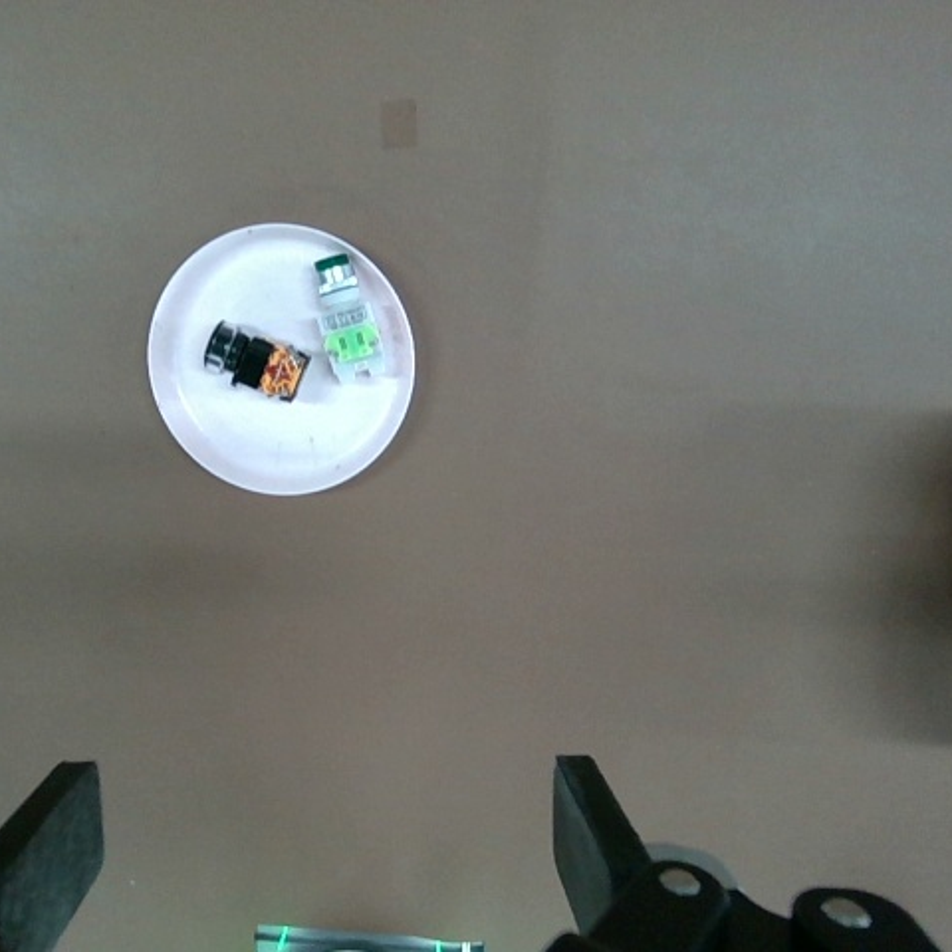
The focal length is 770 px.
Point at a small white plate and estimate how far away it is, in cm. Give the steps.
Location: (278, 443)
Edge pixels: (281, 225), (281, 494)
Apparent span = 494 - 225 = 269 px
True span ≈ 18.5 cm
Distance = focal length · true span / apparent span = 770 · 18.5 / 269 = 53.0 cm
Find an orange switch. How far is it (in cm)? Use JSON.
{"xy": [260, 361], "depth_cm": 51.7}
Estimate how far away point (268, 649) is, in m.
0.594
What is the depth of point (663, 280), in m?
0.518
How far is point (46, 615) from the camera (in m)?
0.599
